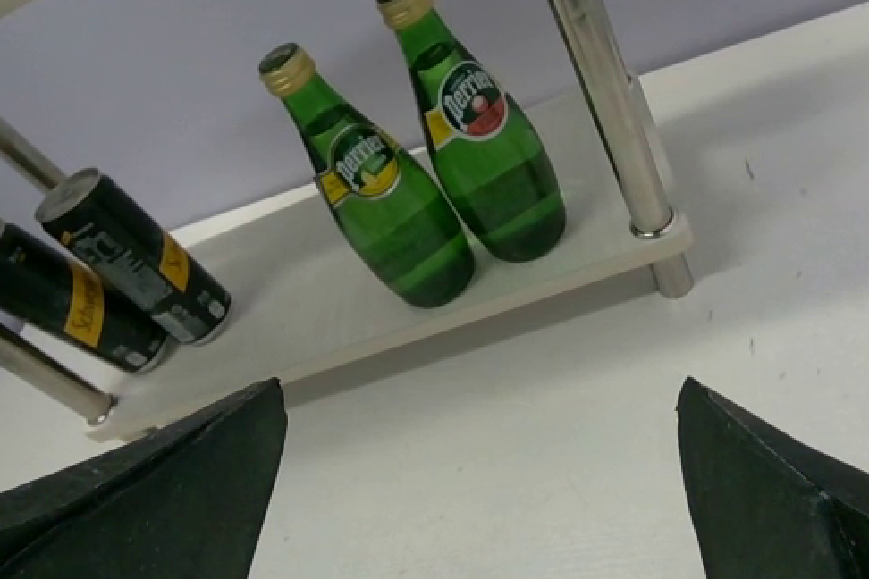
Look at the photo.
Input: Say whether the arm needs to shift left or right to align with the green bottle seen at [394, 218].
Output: Left.
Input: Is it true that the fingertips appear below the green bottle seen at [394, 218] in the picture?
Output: Yep.
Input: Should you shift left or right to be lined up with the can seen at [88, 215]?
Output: Left.
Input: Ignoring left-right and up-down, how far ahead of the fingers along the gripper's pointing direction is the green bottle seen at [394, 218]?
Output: 23.2 centimeters.
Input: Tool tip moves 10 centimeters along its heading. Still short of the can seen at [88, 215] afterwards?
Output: Yep.
